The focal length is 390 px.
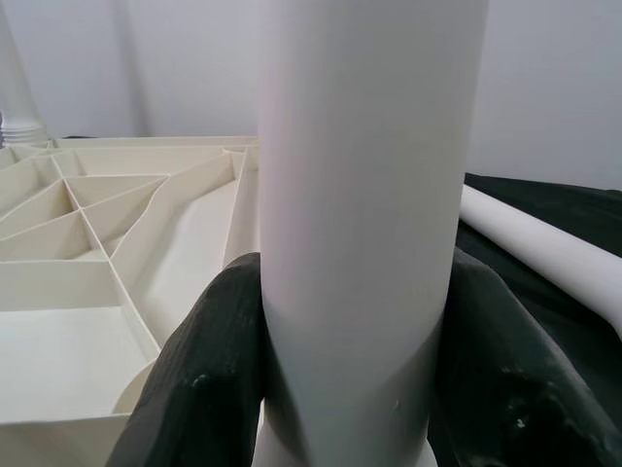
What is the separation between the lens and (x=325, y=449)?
0.229 ft

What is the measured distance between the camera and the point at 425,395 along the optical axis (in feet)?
0.236

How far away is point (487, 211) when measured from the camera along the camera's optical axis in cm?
46.9

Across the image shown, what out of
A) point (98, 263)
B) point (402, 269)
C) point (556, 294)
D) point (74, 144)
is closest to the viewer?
point (402, 269)

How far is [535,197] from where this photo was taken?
56.3cm

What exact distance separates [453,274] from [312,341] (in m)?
0.029

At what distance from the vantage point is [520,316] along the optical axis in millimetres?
62

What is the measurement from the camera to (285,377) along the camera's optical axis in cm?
6.9

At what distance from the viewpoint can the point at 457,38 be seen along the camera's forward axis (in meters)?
0.055

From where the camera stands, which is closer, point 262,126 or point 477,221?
point 262,126

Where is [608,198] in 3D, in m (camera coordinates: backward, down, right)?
(-0.552, -0.044, 0.421)

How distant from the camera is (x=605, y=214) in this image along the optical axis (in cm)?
51.0

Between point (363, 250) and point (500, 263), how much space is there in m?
0.425

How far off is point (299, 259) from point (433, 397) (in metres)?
0.039

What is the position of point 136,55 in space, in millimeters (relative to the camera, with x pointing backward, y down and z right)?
(-641, -286, -287)

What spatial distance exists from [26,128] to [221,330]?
0.582 meters

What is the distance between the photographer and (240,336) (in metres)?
0.062

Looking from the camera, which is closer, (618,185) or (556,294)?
(556,294)

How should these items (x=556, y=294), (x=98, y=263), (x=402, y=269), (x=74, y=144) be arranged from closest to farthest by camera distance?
(x=402, y=269)
(x=98, y=263)
(x=556, y=294)
(x=74, y=144)

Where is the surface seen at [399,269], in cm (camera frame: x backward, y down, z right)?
(-6.0, 0.6, 1.4)

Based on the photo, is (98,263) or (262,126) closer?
(262,126)

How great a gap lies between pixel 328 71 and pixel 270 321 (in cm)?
4.2
